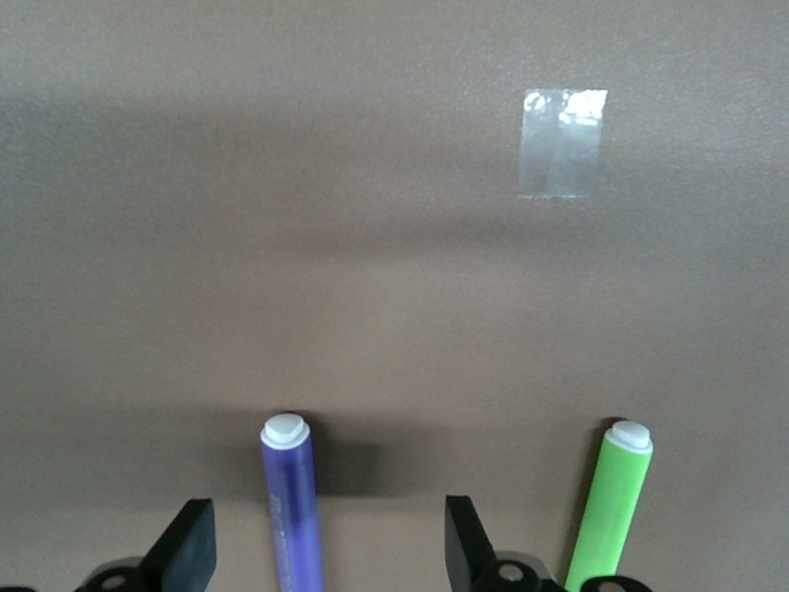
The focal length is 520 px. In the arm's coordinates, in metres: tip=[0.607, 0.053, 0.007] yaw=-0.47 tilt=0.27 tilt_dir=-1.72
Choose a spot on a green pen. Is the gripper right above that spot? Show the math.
Green pen: pixel (625, 446)
Going straight down, the gripper lands at: (329, 484)
Gap right in the image ≈ 0.102 m
Gap up in the image ≈ 0.011 m
Image right, in the arm's axes = (cos(yaw), sin(yaw)) = (cos(-0.47), sin(-0.47)) = (0.892, -0.453)
Image up, in the arm's axes = (-sin(yaw), cos(yaw)) = (0.453, 0.892)
Move = gap right × image right + gap up × image up = 0.102 × (0.892, -0.453) + 0.011 × (0.453, 0.892) = (0.096, -0.036) m
Target = tip + move = (0.607, 0.053) + (0.096, -0.036) = (0.703, 0.017) m
Distance to move = √(0.096² + (-0.036)²) = 0.103 m
Lined up (within 0.02 m)? 0.103 ≥ 0.02, so no
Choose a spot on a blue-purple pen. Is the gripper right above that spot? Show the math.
Blue-purple pen: pixel (286, 442)
Going straight down, the gripper lands at: (329, 484)
Gap right in the image ≈ -0.013 m
Gap up in the image ≈ 0.023 m
Image right, in the arm's axes = (cos(yaw), sin(yaw)) = (cos(-0.47), sin(-0.47)) = (0.892, -0.453)
Image up, in the arm's axes = (-sin(yaw), cos(yaw)) = (0.453, 0.892)
Move = gap right × image right + gap up × image up = -0.013 × (0.892, -0.453) + 0.023 × (0.453, 0.892) = (-0.001, 0.026) m
Target = tip + move = (0.607, 0.053) + (-0.001, 0.026) = (0.606, 0.079) m
Distance to move = √((-0.001)² + 0.026²) = 0.026 m
Lined up (within 0.02 m)? 0.026 ≥ 0.02, so no
